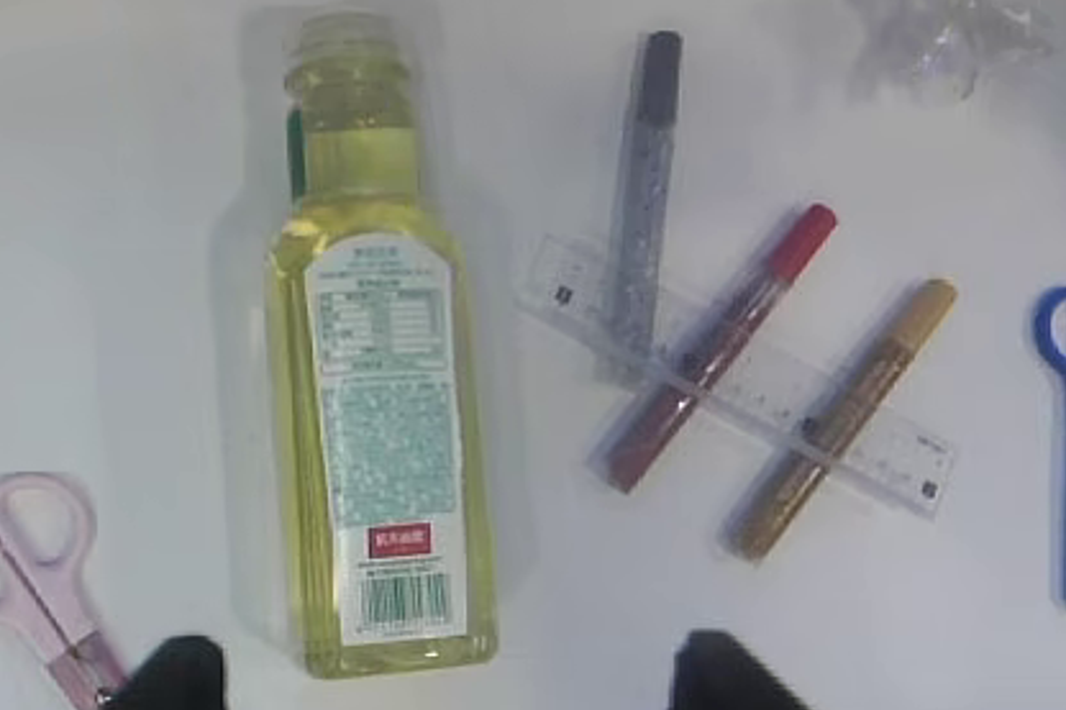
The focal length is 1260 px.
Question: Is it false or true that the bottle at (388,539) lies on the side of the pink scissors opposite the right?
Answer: false

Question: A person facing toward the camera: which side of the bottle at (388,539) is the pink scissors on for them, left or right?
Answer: right

